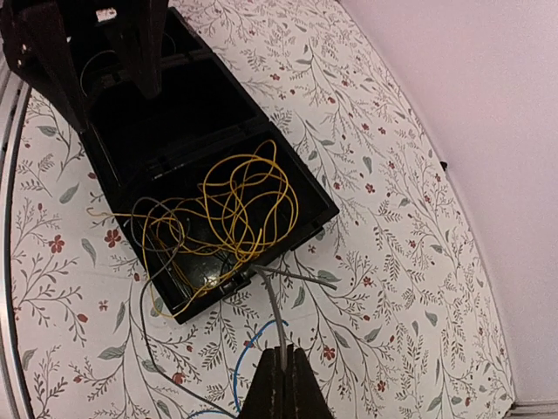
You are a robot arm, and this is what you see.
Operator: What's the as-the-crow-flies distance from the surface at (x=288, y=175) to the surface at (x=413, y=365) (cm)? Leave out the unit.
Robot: 30.2
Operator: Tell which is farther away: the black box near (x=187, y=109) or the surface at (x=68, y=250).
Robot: black box near (x=187, y=109)
